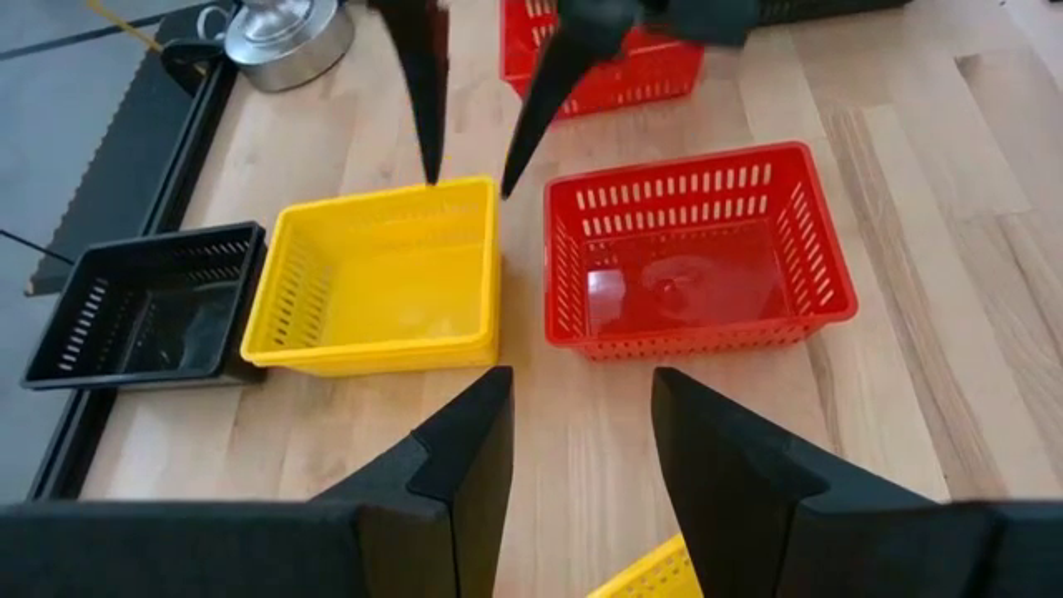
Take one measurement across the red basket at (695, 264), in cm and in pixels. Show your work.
True span ≈ 14.8 cm
Edges: (546, 280), (834, 235)
Apparent span = sqrt((834 - 546)^2 + (280 - 235)^2) = 291 px
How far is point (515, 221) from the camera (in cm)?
39.1
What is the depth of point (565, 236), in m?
0.337
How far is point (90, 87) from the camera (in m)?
2.189
